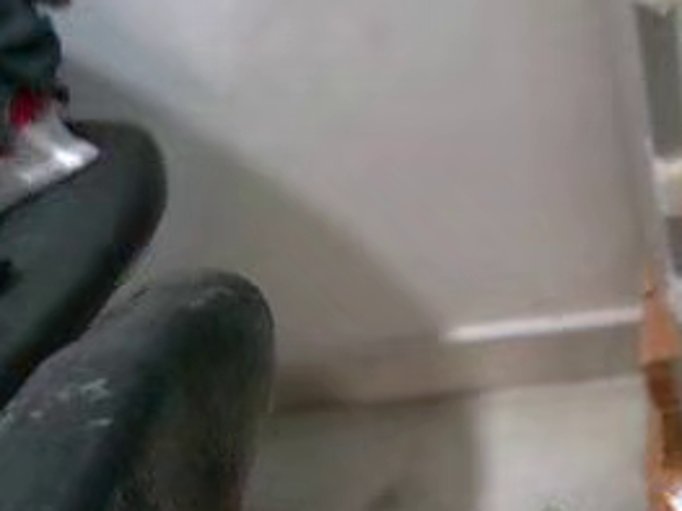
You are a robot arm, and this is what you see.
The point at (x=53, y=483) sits 0.067 metres from the camera.
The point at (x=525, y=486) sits 1.084 metres from the camera.
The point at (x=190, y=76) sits 1.071 metres from the camera.
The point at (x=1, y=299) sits 0.782 metres from the camera.
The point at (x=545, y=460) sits 1.101 metres from the camera.
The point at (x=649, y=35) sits 0.498 metres from the camera.
